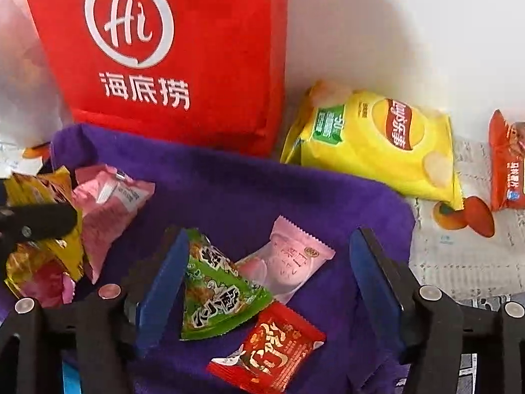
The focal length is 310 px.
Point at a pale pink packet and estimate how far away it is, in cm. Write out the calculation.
Location: (293, 256)
Edges: (266, 243), (307, 281)
Span in pixels = √((307 − 266)² + (281 − 243)²) = 56 px
Real span ≈ 4.2 cm
Depth = focal length × real span / span in pixels = 310 × 4.2 / 56 = 23.2 cm
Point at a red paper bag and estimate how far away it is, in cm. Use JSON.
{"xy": [164, 11], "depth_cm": 18.8}
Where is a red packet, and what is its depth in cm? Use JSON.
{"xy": [269, 351], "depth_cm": 16.7}
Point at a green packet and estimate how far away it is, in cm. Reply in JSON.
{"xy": [219, 292], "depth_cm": 18.1}
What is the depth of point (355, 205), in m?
0.250
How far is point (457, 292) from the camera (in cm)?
21.1
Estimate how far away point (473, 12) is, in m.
0.242
